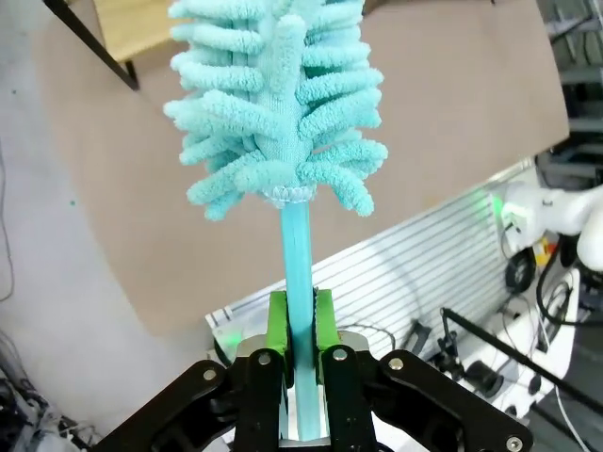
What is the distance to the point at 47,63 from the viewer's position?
40.1 centimetres

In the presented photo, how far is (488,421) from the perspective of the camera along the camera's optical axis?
71 mm

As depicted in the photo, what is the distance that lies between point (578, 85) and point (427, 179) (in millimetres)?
2149

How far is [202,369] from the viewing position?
0.097 meters

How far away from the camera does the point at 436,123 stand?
633 millimetres

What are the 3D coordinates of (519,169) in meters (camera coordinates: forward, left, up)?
(0.903, -0.662, 0.192)

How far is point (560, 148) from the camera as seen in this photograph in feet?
5.747

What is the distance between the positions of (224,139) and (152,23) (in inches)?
13.11

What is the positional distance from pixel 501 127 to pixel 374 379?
789 mm

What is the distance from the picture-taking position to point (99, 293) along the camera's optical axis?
51.72 inches

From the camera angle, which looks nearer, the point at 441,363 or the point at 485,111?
the point at 485,111

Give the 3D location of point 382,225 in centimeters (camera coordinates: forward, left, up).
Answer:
(64.3, -14.7, 1.2)

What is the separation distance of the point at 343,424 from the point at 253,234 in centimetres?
50.7

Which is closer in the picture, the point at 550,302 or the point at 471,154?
the point at 471,154

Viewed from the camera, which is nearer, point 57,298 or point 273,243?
point 273,243

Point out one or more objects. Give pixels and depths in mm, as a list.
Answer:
- duster [278,104]: 93 mm

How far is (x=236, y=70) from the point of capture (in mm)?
92

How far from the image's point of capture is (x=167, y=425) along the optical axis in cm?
7.5
